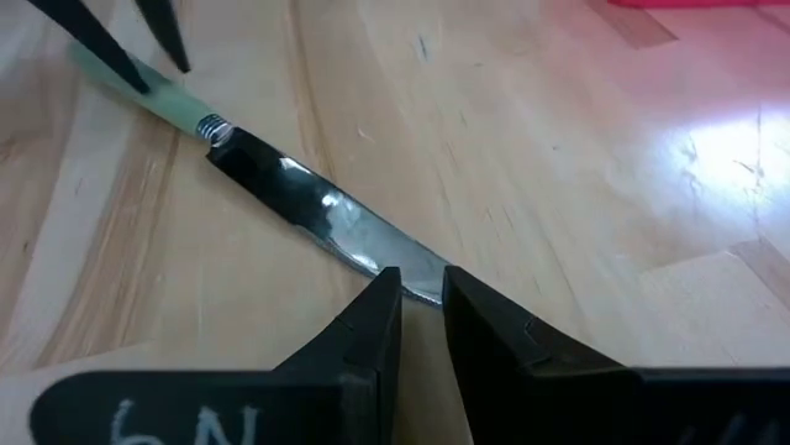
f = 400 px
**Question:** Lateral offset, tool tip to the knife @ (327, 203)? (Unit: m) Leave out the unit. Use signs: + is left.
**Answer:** 0.031

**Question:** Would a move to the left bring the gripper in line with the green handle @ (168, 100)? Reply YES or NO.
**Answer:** YES

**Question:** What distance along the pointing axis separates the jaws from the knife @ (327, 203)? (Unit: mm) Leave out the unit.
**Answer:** 31

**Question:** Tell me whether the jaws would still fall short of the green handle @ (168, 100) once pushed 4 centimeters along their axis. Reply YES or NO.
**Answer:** YES

